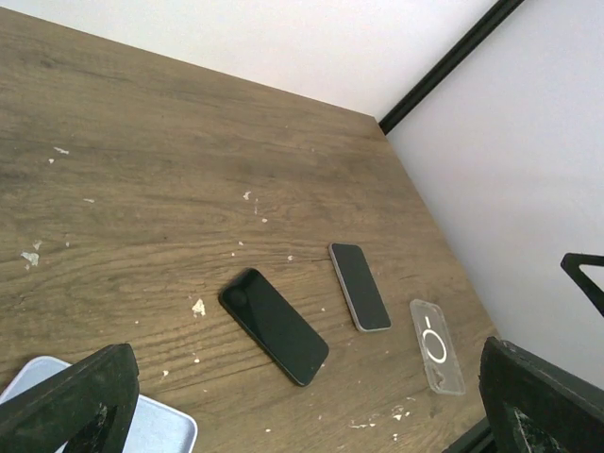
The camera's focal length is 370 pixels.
Measured sideways from the fingers, the position of the phone at [250, 299] is 67 mm to the left.
Only counting the approach direction, the phone at [250, 299] is forward of the fingertip plane by 295 mm.
